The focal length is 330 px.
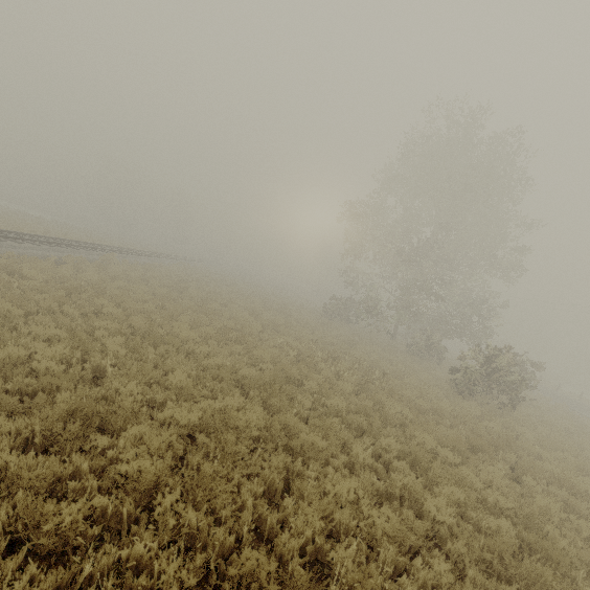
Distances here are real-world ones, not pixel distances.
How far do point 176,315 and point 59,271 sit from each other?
18.3ft

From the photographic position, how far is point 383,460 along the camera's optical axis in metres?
7.38

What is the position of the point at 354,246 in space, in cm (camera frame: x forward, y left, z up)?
(3003, -515, 417)

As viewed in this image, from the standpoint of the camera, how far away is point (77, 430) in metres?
4.82

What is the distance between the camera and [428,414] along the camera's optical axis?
39.6 feet

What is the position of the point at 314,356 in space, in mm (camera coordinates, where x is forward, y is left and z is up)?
(12941, -732, -2420)

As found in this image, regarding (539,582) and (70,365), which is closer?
(539,582)

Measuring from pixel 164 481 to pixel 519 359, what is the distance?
23828mm

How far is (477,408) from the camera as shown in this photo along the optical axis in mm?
13741

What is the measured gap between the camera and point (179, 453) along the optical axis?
5336mm

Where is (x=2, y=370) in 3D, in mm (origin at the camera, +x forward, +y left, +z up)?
(5788, 5319, -1393)

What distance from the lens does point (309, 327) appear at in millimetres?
21697

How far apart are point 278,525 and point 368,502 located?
68.9 inches

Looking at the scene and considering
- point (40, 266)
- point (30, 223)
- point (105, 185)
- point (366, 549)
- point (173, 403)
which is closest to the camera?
point (366, 549)

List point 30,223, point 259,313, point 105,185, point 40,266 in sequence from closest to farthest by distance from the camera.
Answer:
1. point 40,266
2. point 259,313
3. point 30,223
4. point 105,185

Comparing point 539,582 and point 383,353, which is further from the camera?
point 383,353

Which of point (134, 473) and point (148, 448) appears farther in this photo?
point (148, 448)

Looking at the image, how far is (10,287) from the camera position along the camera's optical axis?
975cm

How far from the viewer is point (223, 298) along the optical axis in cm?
2219

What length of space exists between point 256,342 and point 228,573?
10320mm

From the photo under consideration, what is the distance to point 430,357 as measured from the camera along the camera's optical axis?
84.1 ft
